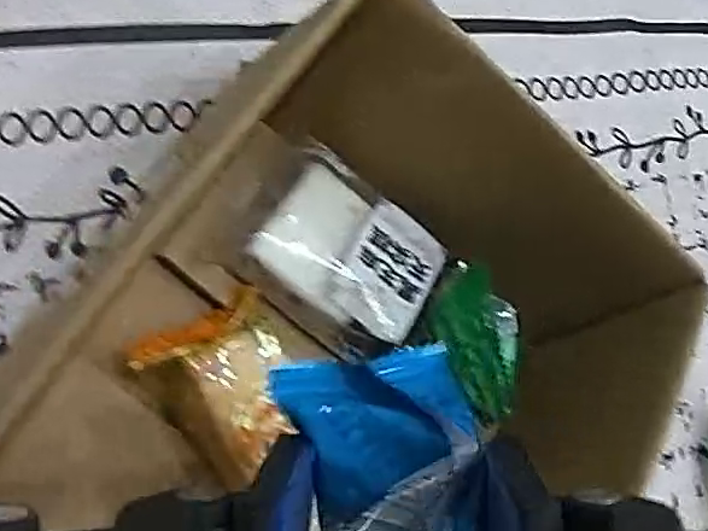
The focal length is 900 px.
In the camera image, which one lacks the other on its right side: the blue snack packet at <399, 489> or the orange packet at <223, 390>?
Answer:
The blue snack packet.
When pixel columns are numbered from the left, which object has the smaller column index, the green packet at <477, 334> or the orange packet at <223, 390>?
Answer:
The orange packet.
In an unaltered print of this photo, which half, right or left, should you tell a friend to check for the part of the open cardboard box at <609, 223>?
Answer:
Right.
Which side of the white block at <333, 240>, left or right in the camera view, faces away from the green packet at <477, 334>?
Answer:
Left.
